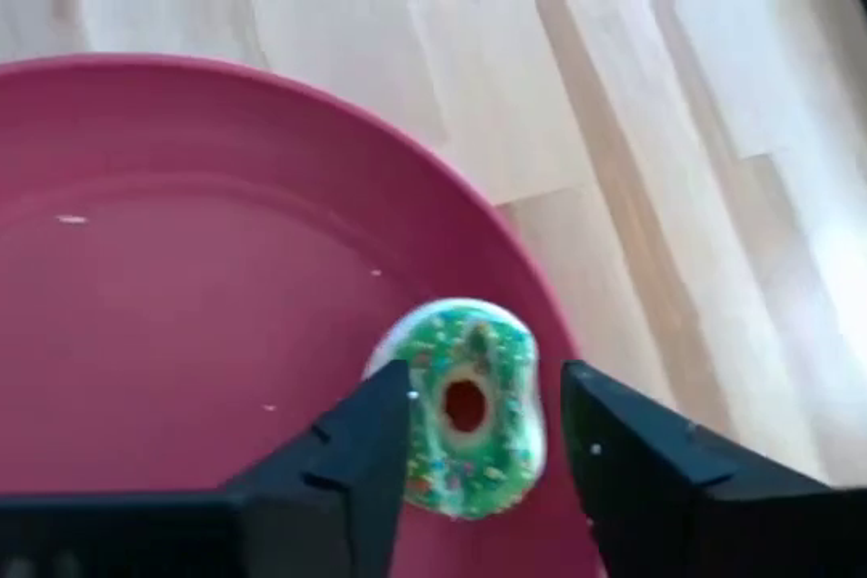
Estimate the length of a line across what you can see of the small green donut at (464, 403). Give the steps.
Physical size ≈ 4.7 cm
Opposite edges: (432, 302), (499, 511)
Apparent size = √((499 - 432)² + (511 - 302)²) = 219 px
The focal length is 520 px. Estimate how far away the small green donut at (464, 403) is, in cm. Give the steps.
Depth = focal length × physical size / apparent size = 520 × 4.7 / 219 = 11.2 cm
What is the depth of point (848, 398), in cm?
16.5
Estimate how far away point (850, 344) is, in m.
0.17
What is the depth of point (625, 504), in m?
0.07
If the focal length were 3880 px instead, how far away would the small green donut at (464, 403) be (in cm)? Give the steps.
Depth = focal length × physical size / apparent size = 3880 × 4.7 / 219 = 83.3 cm
